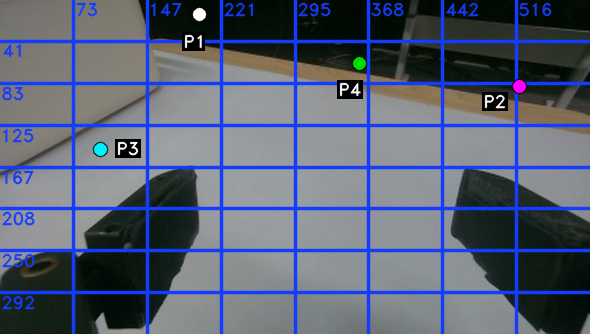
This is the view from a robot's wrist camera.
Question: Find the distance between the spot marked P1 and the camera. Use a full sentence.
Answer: The photo places the spot marked P1 at a depth of 1486 mm.

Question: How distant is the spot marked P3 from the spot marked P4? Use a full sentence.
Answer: The spot marked P4 and the spot marked P3 are 1872 mm apart.

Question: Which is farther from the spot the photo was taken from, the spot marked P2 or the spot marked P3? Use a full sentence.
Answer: Checking the spot marked P2 against the spot marked P3, the farther from the camera turns out to be the spot marked P2.

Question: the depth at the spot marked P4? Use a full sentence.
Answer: The estimated depth of the spot marked P4 from the camera is 1968 mm.

